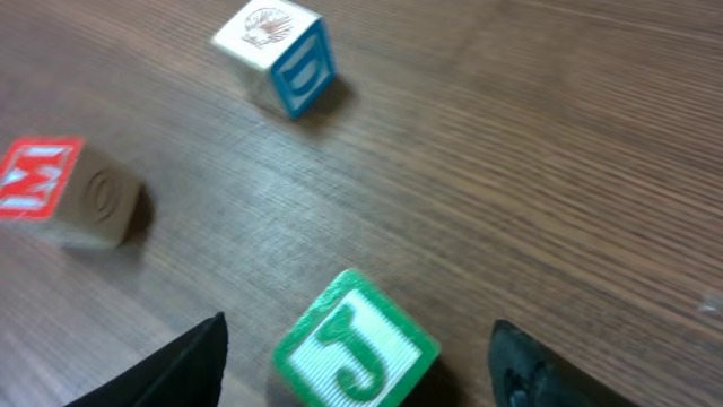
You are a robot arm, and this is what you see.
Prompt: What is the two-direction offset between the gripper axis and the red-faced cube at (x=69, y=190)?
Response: Left by 96 mm, up by 25 mm.

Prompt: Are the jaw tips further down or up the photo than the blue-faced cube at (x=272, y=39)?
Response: Down.

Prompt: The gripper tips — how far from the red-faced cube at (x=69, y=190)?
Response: About 106 mm.

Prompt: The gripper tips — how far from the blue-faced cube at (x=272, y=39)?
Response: About 105 mm.

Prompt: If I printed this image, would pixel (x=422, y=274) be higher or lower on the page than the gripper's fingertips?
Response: Higher.

